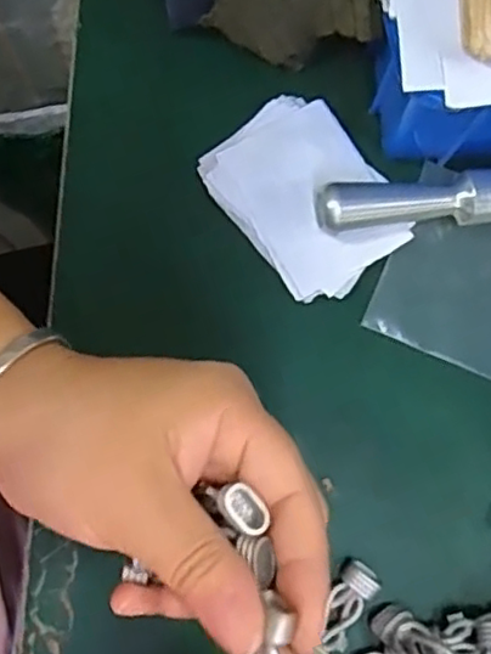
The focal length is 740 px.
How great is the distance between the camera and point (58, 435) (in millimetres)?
212

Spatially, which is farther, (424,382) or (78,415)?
(424,382)

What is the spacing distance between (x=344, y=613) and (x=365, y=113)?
217 mm

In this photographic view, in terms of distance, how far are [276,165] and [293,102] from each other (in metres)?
0.032

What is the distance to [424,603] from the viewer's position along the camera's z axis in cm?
30.7

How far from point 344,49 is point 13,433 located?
228 mm

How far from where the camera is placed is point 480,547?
312 millimetres

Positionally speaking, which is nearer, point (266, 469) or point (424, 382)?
point (266, 469)

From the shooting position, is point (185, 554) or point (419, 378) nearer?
point (185, 554)

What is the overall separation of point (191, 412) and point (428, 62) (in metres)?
0.140

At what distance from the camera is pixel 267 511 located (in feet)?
0.701

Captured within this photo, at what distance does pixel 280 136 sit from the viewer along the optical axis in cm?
32.5

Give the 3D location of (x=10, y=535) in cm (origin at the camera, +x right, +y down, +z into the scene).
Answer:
(-12.0, 10.6, 37.2)

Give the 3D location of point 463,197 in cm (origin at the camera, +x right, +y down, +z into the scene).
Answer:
(9.0, -5.4, 31.1)

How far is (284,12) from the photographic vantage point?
31.2cm

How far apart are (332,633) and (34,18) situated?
598mm

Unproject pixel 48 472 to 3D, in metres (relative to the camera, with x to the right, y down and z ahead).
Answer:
(-0.058, 0.043, 0.215)

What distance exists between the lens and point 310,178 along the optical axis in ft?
1.055

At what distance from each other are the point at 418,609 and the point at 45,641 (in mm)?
151

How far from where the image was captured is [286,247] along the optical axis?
1.048 feet

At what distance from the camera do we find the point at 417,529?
12.40 inches
